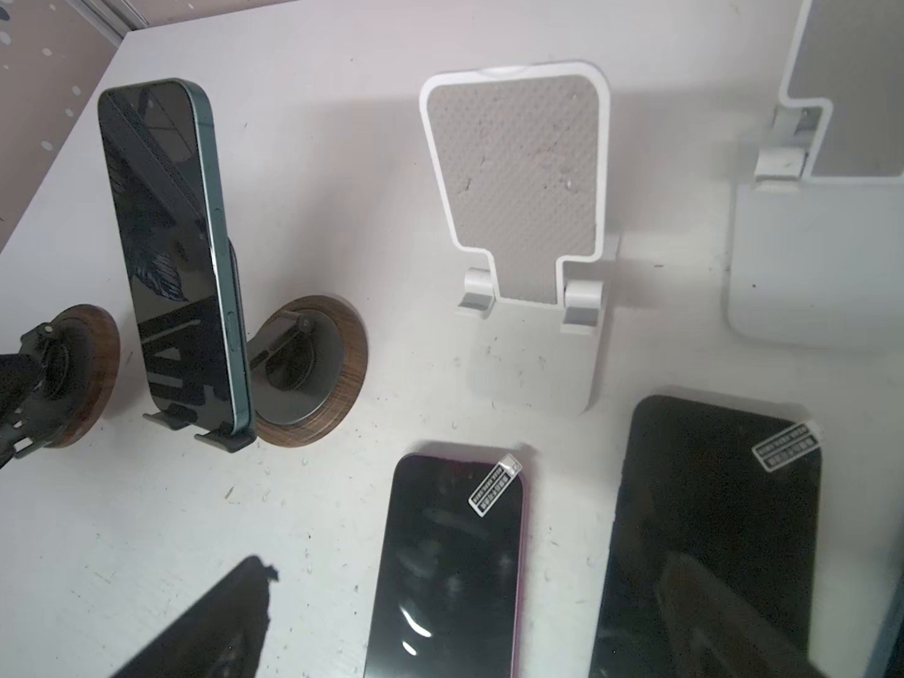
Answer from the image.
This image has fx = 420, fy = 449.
Report the distance the phone @ (156, 117) lies ahead of the fingertips along the gripper's heading. (Unit: m) Number only. Answer: 0.133
What translation, sideways and vertical only, points the jaws at the phone @ (156, 117)? (Unit: m) Number only. Positive means right and up. Answer: [-0.128, 0.087]
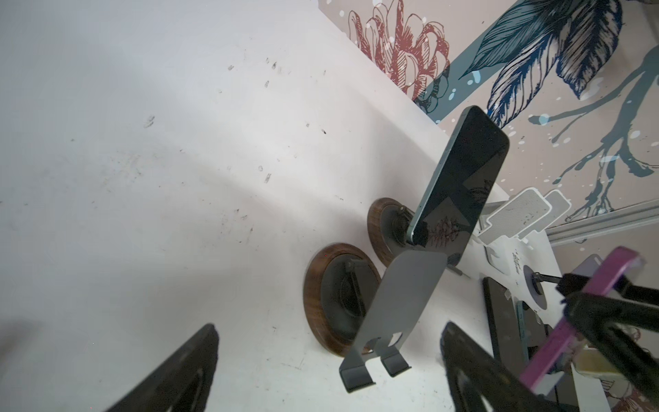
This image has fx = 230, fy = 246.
Report the distance the phone @ (449, 209) lies ahead of the fingertips along the gripper's heading. (Unit: m) Number only. Answer: 0.142
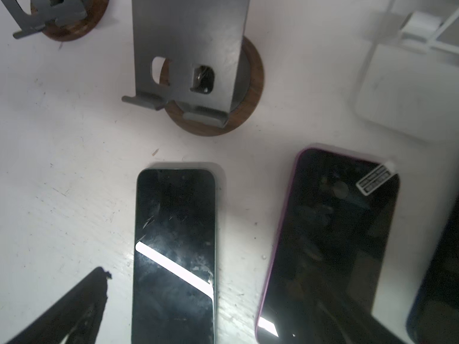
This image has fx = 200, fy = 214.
Report the distance the dark phone @ (438, 307) lies ahead of the fingertips along the gripper's heading. (Unit: m) Number only. Answer: 0.016
